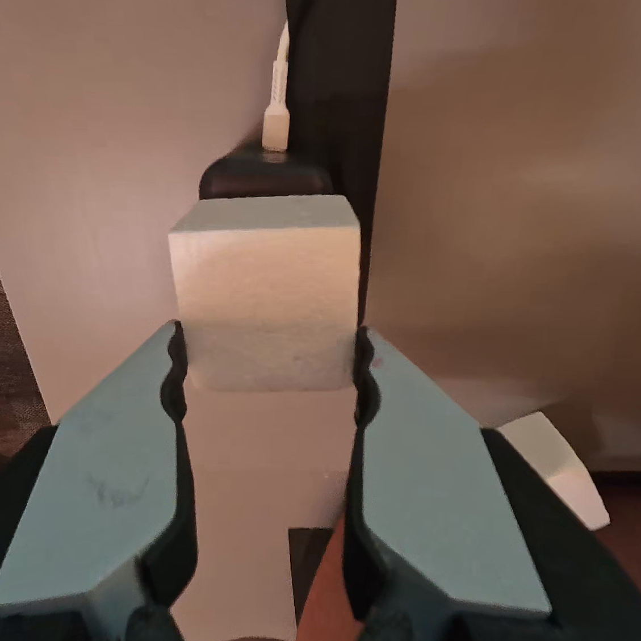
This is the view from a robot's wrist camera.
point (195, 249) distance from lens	4.6 in
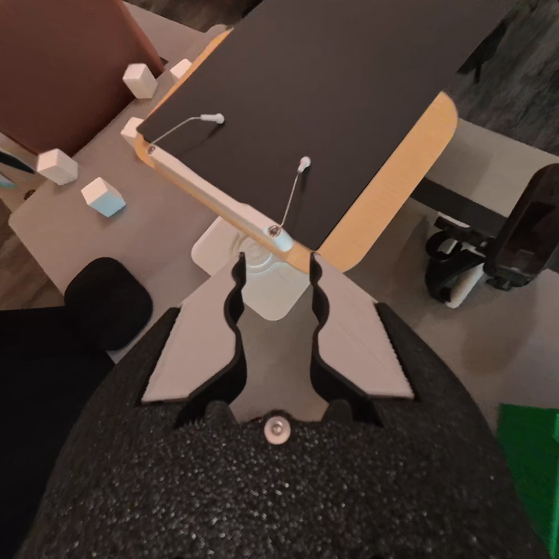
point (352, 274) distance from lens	15.5 in
